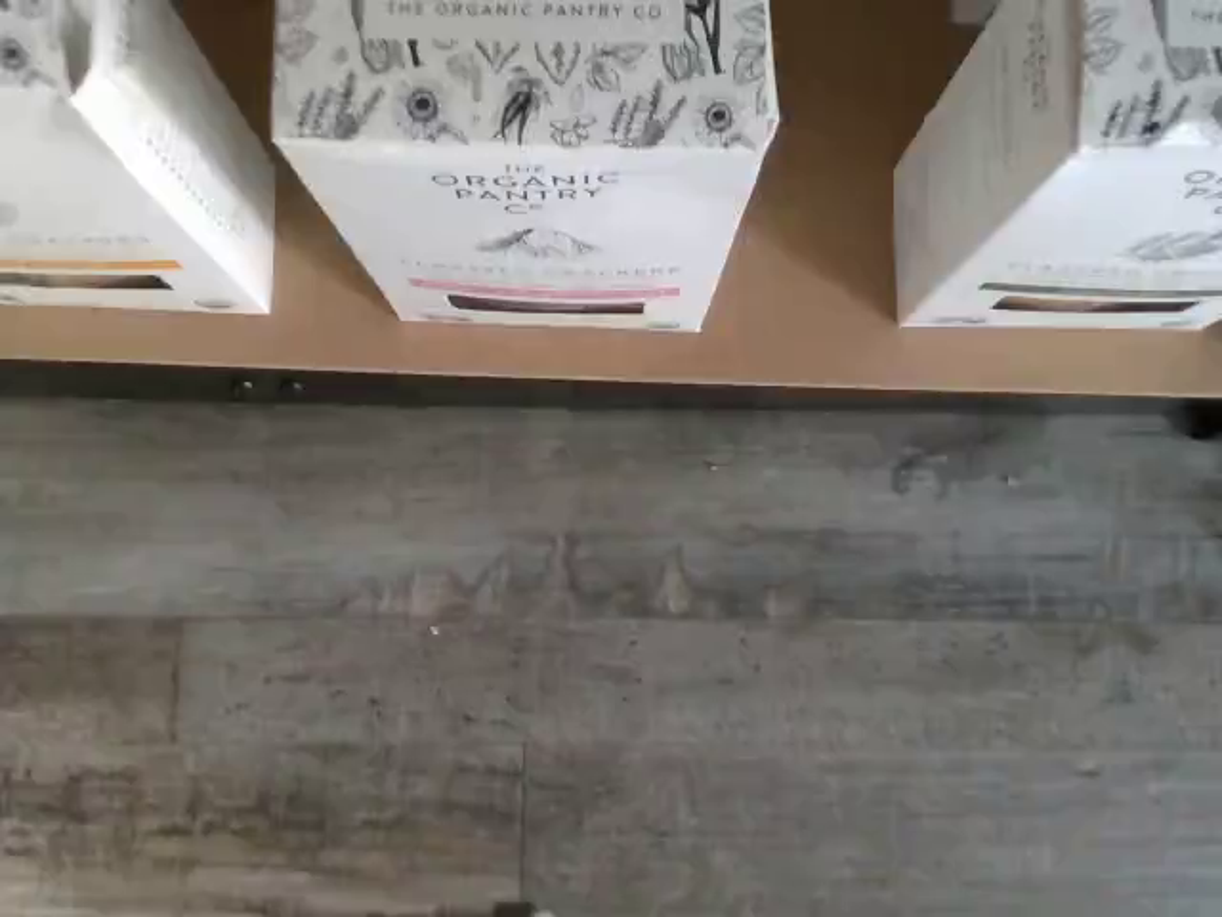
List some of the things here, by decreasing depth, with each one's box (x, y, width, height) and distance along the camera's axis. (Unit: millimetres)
- white cardboard box: [0, 0, 275, 313], 322 mm
- white cardboard box: [895, 0, 327, 329], 293 mm
- white cardboard box: [275, 0, 502, 331], 286 mm

